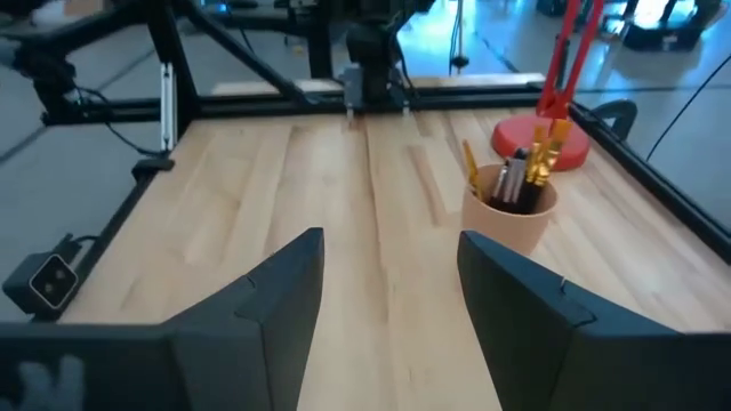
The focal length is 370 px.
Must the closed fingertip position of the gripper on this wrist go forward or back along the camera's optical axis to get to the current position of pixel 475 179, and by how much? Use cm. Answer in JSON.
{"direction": "forward", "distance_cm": 22.3}

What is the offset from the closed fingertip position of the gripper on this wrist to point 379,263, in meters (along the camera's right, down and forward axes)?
(0.009, 0.046, 0.315)

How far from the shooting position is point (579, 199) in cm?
50.5

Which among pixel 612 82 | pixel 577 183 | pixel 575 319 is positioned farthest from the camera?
pixel 612 82

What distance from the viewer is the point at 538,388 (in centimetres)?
6.8

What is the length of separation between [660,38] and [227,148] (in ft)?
14.290

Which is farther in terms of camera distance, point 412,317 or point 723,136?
point 723,136

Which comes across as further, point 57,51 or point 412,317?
point 57,51

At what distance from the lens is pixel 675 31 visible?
3.382 m

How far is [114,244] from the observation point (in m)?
0.454

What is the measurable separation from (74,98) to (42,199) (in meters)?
1.484

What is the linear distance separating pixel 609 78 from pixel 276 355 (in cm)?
370.8

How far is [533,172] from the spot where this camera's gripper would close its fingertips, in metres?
0.262

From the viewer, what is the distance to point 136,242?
456 mm

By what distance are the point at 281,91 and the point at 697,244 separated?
2.174 feet

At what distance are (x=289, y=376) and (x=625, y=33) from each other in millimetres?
4701

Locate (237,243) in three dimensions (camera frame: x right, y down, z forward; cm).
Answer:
(-15.3, 4.5, 45.1)

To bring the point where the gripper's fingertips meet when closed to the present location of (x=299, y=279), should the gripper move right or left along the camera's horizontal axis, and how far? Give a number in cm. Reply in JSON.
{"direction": "left", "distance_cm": 2.4}

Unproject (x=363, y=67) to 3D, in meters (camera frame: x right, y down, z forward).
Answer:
(0.002, -0.258, 0.687)

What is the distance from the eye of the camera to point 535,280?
0.243 feet

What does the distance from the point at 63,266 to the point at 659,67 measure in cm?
413.9

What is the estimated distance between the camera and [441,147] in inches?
24.27

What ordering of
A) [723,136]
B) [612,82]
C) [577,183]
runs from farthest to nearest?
[612,82]
[723,136]
[577,183]

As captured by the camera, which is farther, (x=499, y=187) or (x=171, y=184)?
(x=171, y=184)

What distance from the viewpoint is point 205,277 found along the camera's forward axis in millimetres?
411

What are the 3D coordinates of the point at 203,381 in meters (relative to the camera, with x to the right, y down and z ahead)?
(-0.018, 0.020, 0.042)

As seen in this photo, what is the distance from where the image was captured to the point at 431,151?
2.003ft
